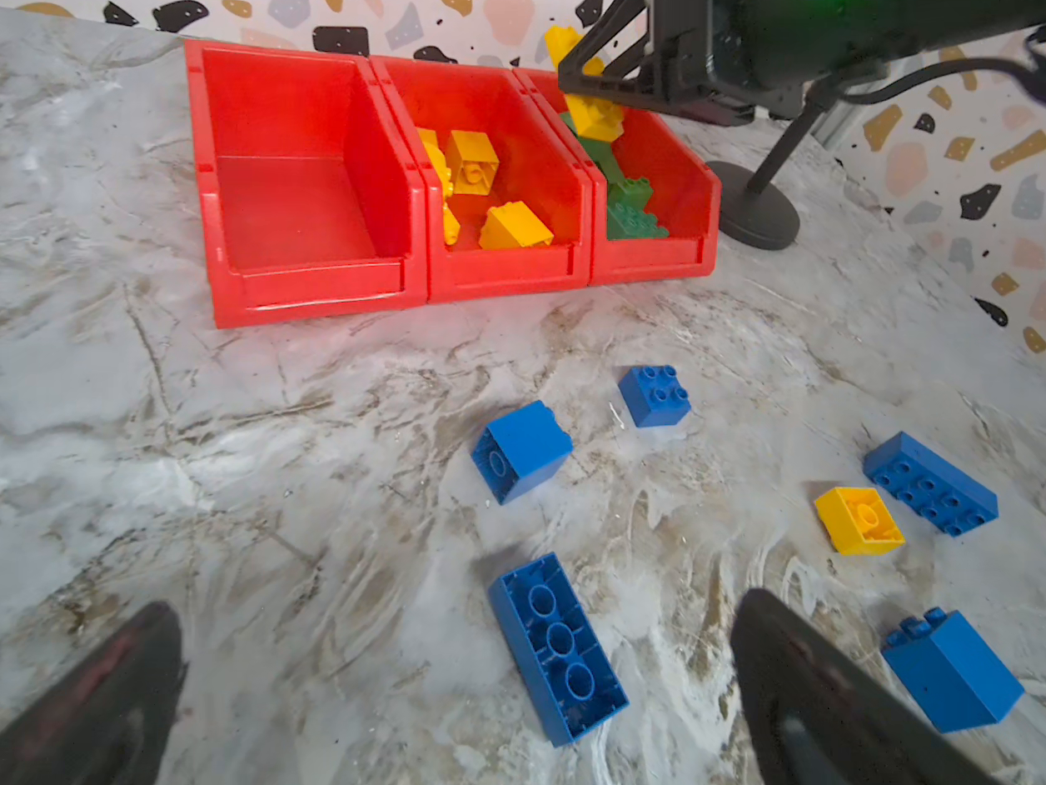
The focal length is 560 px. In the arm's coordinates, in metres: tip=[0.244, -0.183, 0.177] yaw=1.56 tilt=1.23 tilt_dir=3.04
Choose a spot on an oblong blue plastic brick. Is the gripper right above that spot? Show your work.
Oblong blue plastic brick: at (557, 646)
Spot straight below the gripper: (329, 776)
Gap right in the picture ≈ 0.093 m
Gap up in the picture ≈ 0.044 m
Picture right, in the arm's axes = (cos(yaw), sin(yaw)) = (cos(1.56), sin(1.56)) = (0.011, 1.000)
Picture up, in the arm's axes = (-sin(yaw), cos(yaw)) = (-1.000, 0.011)
Move = gap right · picture right + gap up · picture up = 0.093 · (0.011, 1.000) + 0.044 · (-1.000, 0.011) = (-0.043, 0.093) m
New position = tip + move = (0.244, -0.183) + (-0.043, 0.093) = (0.201, -0.090) m
Length of the move = √((-0.043)² + 0.093²) = 0.102 m
Lined up (within 0.02 m)? 0.102 ≥ 0.02, so no
